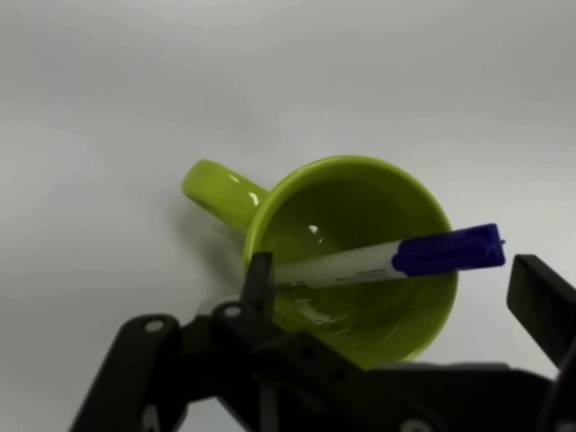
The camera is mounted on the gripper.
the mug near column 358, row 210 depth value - 0.222m
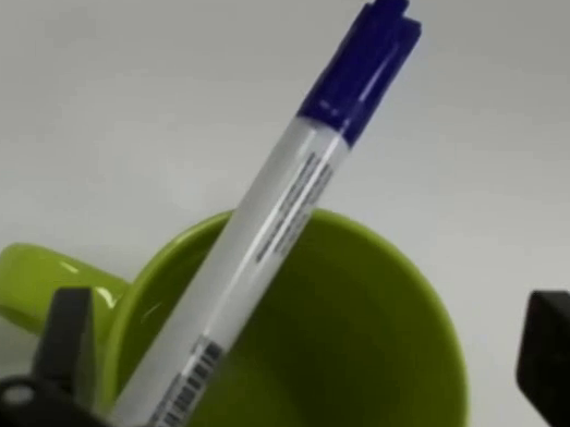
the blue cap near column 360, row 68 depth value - 0.182m
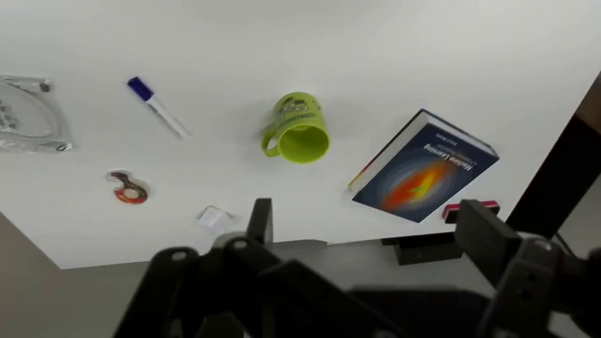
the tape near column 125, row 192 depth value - 0.717m
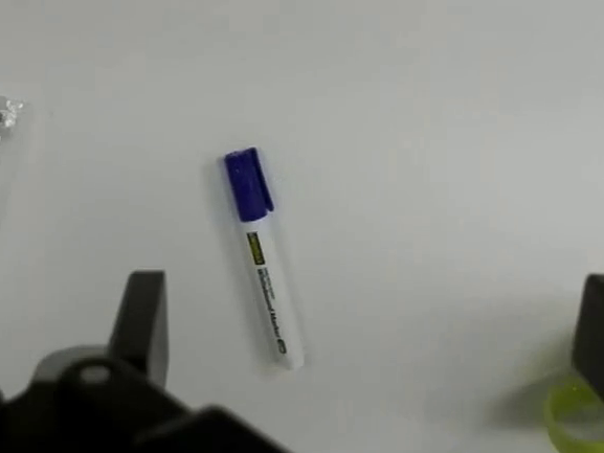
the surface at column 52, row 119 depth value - 0.402m
